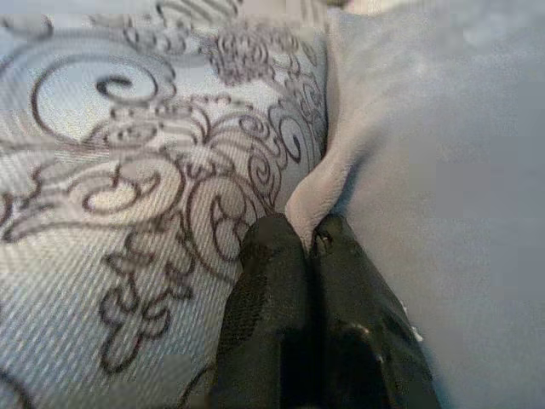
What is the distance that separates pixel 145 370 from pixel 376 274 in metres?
0.05

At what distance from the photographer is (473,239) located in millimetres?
86

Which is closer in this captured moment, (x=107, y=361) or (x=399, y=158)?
(x=107, y=361)

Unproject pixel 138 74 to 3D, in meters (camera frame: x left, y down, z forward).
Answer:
(0.045, -0.042, 0.111)

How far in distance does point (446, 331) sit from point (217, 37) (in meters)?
0.16

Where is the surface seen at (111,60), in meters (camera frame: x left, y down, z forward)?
(0.054, -0.047, 0.112)

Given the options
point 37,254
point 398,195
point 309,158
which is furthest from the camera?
point 309,158

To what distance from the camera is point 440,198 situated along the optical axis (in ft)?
0.30

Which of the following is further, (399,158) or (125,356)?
(399,158)

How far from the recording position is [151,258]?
0.241 ft

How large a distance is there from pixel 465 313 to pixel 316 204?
4.2 cm

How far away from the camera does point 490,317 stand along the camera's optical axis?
3.02 inches

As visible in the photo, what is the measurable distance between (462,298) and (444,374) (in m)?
0.02

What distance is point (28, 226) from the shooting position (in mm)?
68

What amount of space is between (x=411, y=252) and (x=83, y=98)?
96 millimetres

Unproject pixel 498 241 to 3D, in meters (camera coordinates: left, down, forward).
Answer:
(-0.054, 0.009, 0.085)

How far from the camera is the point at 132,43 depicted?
0.421 ft

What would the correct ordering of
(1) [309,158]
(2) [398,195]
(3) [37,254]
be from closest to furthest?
(3) [37,254]
(2) [398,195]
(1) [309,158]

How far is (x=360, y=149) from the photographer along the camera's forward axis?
104mm

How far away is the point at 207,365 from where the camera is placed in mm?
67

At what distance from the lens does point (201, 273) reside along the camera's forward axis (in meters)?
0.08

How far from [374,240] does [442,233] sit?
0.055ft
